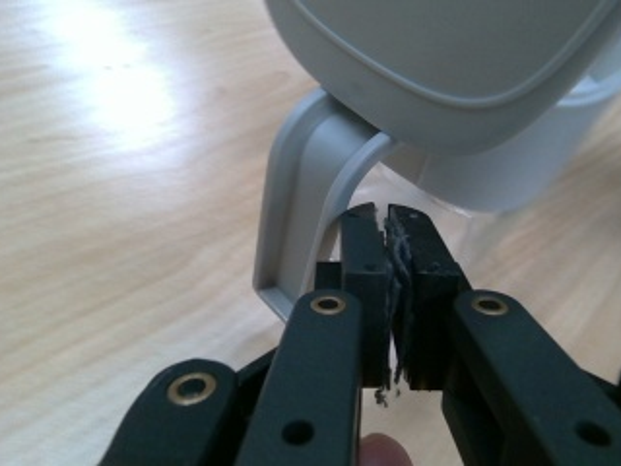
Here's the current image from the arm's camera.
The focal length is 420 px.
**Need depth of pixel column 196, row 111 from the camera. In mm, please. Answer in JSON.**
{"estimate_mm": 230}

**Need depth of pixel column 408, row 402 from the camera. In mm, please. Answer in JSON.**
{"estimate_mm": 146}

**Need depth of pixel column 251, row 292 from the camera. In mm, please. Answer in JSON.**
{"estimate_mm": 167}

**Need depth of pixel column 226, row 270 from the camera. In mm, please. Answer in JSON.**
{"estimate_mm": 172}

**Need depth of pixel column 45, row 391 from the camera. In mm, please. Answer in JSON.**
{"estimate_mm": 138}

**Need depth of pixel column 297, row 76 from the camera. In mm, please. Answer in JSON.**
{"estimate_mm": 262}

